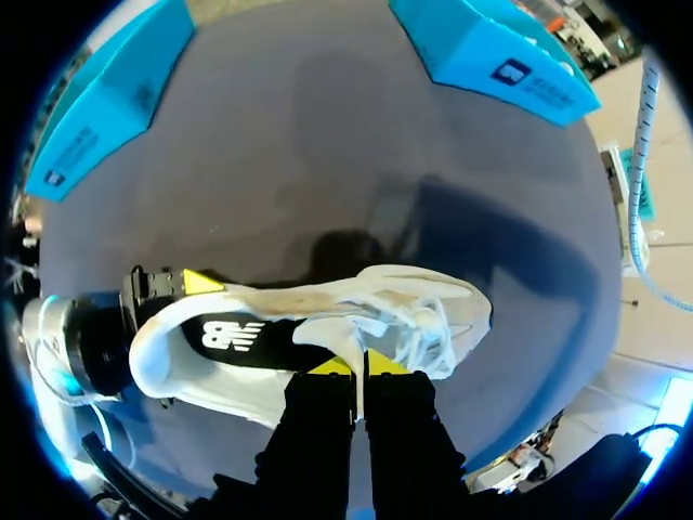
Depth to the point at (539, 353), please.
Along the camera's viewing axis, the point at (539, 353) is 10.2 in out.
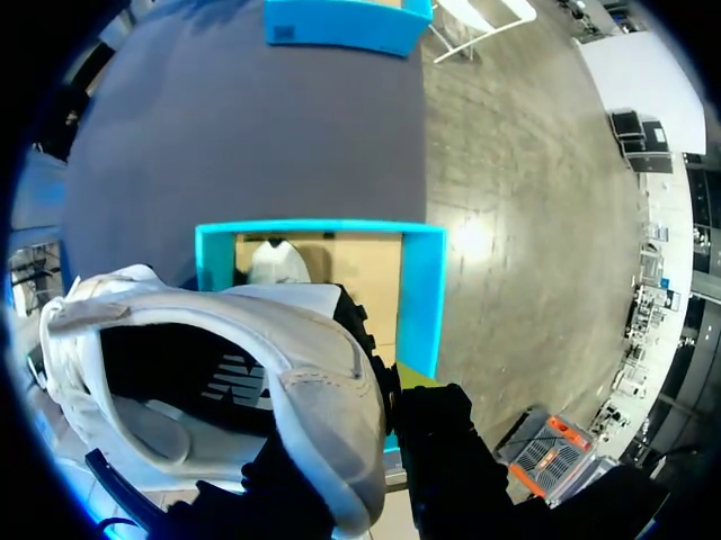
Depth to the point at (444, 81), please.
Along the camera's viewing axis, the point at (444, 81) is 44.6 in out.
